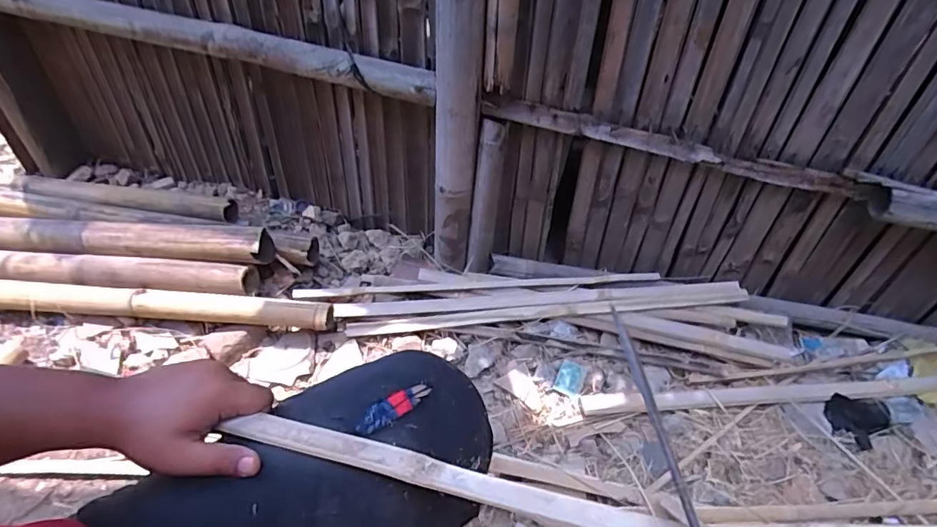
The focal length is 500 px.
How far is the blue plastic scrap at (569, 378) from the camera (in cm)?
90.3
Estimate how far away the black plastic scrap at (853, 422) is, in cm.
89.1
